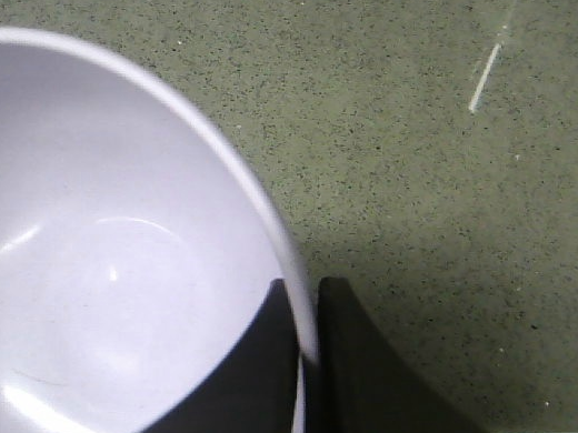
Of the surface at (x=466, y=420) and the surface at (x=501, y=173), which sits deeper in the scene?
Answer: The surface at (x=501, y=173) is farther.
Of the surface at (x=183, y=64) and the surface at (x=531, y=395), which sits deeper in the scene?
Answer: The surface at (x=183, y=64) is farther.
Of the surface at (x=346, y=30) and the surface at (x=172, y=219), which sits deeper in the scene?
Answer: The surface at (x=346, y=30) is farther.
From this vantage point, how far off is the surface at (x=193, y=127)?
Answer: The depth is 117 millimeters.
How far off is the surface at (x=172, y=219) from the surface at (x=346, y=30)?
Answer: Roughly 388 millimeters.
